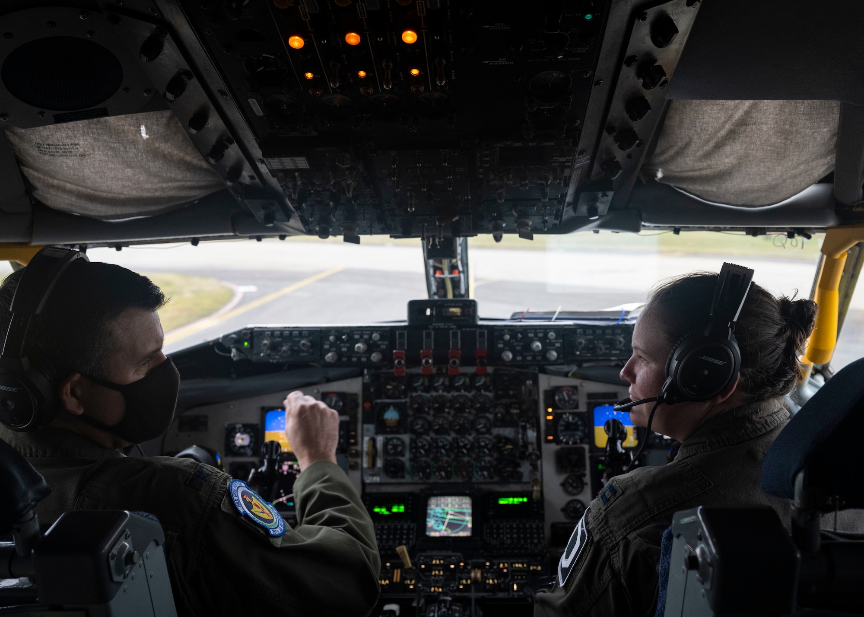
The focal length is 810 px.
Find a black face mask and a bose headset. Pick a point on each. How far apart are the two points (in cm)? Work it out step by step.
Black face mask: at (143, 403), depth ≈ 91.4 cm
Bose headset: at (703, 350), depth ≈ 84.6 cm
Offset in the image plane ≈ 61.4 cm
Depth offset = 91.4 - 84.6 = 6.8 cm
Total distance = √(offset in the image plane² + depth offset²) = √(61.4² + 6.8²) = 61.8 cm
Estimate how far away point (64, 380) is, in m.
0.85
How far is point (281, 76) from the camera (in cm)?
102.1
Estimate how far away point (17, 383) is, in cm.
79.9
